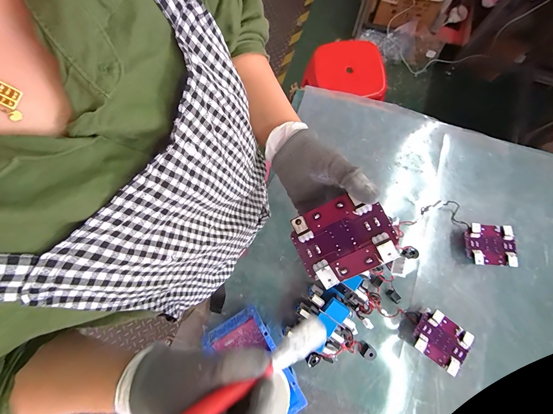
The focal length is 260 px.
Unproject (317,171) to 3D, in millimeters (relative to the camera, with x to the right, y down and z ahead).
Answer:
(45, -38, 280)

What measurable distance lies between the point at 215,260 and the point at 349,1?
1967 mm

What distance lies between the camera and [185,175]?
0.197m

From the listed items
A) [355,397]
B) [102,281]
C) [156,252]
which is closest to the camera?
[102,281]

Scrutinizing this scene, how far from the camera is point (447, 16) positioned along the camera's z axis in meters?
1.496

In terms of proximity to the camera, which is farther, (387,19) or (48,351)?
(387,19)

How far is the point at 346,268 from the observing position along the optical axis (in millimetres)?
272

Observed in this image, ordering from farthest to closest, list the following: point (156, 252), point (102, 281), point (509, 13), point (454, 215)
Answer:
point (509, 13) → point (454, 215) → point (156, 252) → point (102, 281)

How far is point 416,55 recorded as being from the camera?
1525 mm

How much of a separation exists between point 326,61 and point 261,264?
0.956 meters

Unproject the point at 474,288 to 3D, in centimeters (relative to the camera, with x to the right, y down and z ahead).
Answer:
(40.9, 16.8, 53.5)

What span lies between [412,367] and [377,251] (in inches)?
15.63

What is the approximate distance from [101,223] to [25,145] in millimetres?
56

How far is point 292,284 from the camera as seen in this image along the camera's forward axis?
530 mm

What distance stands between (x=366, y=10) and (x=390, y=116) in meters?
1.236

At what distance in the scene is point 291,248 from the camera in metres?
0.553

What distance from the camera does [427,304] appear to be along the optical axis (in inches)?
20.78

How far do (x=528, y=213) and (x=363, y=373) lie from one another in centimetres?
50.2

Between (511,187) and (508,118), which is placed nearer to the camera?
(511,187)

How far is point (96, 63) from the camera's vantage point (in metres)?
0.128

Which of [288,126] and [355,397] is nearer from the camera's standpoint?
[288,126]

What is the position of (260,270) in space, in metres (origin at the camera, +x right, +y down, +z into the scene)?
(-0.034, 0.134, 0.547)

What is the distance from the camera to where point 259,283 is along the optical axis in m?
0.541
